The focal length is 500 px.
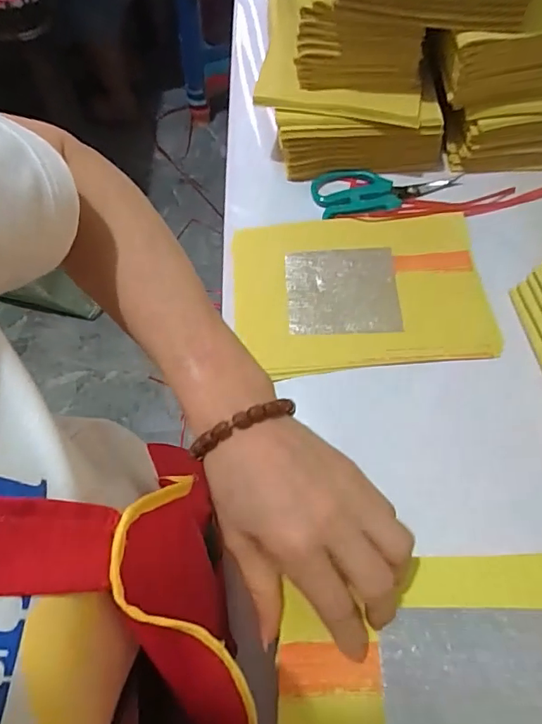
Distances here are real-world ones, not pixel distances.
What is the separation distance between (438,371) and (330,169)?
0.244 metres

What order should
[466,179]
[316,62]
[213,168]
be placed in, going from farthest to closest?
1. [213,168]
2. [466,179]
3. [316,62]

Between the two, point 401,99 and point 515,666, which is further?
point 401,99

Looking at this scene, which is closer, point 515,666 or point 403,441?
point 515,666

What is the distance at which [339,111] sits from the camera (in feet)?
1.583

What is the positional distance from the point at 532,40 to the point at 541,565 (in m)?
0.417

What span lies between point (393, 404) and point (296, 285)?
144 mm

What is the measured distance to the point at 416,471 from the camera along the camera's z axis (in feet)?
1.318

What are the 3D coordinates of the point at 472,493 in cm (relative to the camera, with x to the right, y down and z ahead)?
(15.7, 10.3, 39.2)

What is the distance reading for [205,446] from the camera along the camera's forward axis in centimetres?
25.3

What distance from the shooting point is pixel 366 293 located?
0.472 meters

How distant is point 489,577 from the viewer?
10.72 inches

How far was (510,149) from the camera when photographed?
515mm

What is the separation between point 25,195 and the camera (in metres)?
0.218

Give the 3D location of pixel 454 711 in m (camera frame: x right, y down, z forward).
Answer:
(0.092, 0.175, 0.252)

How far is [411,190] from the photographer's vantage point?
0.527m

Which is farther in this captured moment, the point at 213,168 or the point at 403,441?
the point at 213,168

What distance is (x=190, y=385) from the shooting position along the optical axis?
0.258m

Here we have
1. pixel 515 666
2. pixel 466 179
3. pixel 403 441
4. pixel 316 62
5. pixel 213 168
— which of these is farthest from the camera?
pixel 213 168

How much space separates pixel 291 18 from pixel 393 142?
232mm

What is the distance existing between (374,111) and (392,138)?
0.034 m

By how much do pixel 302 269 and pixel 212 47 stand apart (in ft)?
5.188

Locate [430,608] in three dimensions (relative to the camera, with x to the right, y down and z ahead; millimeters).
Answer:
(85, 131, 268)
